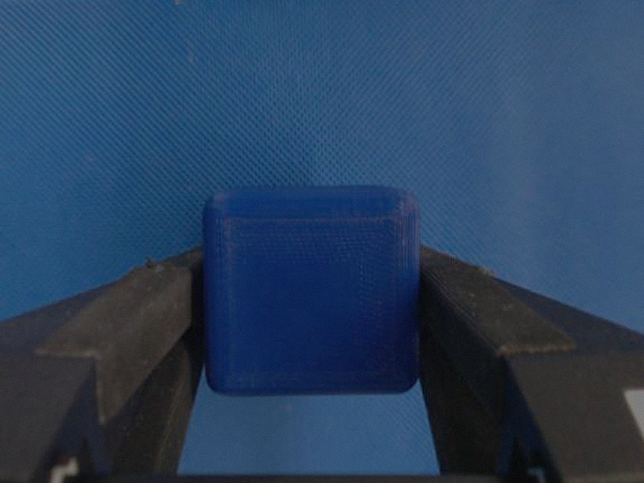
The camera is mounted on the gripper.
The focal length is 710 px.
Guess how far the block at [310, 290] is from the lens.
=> 5.0 inches, roughly.
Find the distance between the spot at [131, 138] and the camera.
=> 7.0 inches.
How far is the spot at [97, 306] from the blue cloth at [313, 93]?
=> approx 3.5 inches
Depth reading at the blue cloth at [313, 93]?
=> I'd estimate 7.0 inches.
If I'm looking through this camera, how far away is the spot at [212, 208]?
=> Roughly 5.0 inches.
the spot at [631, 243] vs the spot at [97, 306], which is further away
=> The spot at [631, 243].
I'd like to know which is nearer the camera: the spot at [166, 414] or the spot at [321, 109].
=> I'd say the spot at [166, 414].
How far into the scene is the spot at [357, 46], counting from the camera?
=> I'd estimate 7.0 inches.
